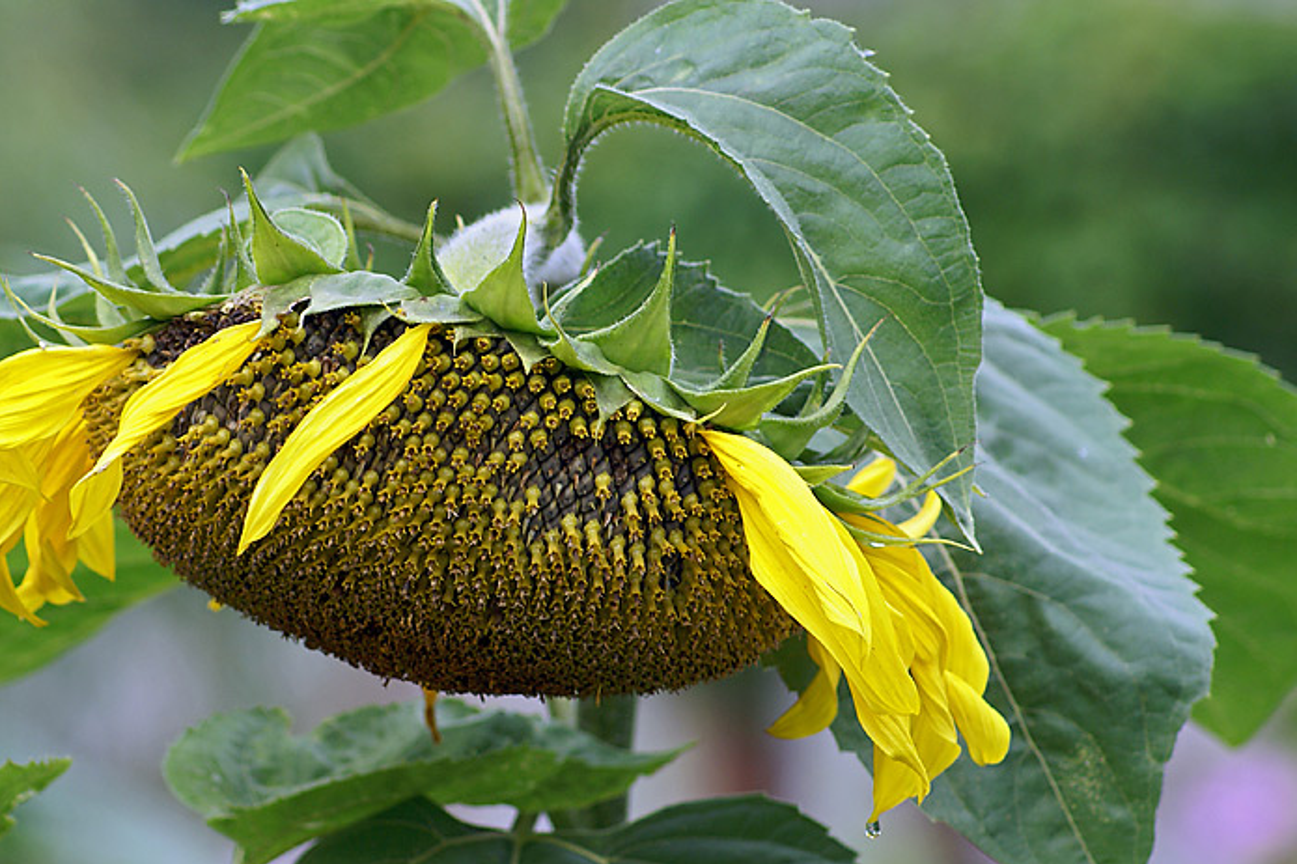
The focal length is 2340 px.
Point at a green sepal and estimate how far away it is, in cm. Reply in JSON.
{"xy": [139, 295], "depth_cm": 52.0}
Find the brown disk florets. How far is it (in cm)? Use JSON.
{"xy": [450, 517], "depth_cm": 49.5}
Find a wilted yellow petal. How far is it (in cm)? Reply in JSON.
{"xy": [331, 428], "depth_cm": 49.0}
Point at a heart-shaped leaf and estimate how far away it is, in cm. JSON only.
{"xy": [385, 767], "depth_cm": 61.0}
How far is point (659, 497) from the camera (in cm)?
50.1
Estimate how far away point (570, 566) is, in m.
0.497
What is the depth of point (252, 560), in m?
0.515
